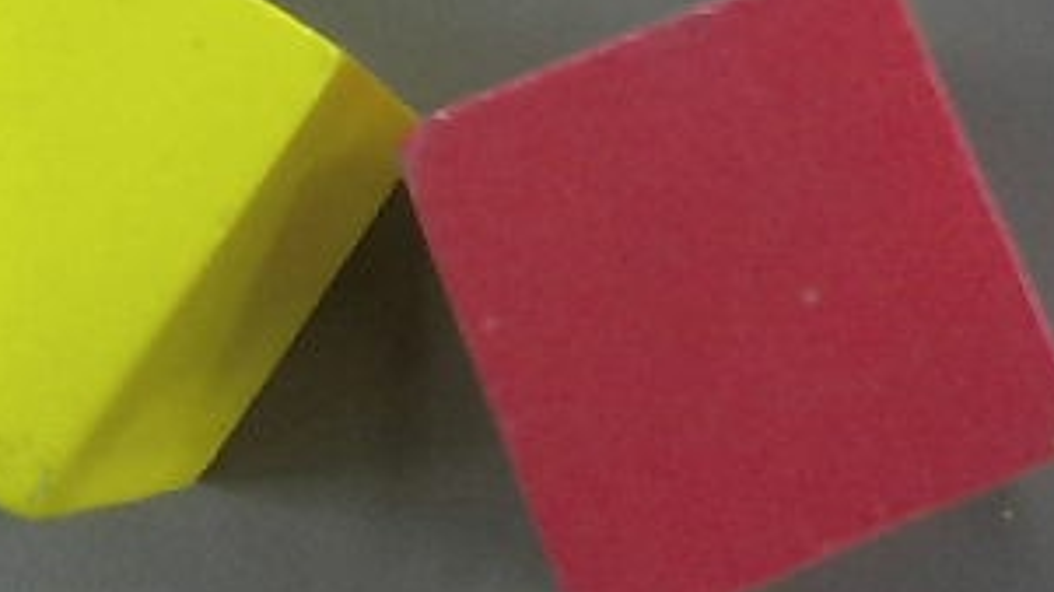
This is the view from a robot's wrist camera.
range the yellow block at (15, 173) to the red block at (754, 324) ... 0.068 m
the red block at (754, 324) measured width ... 0.048 m
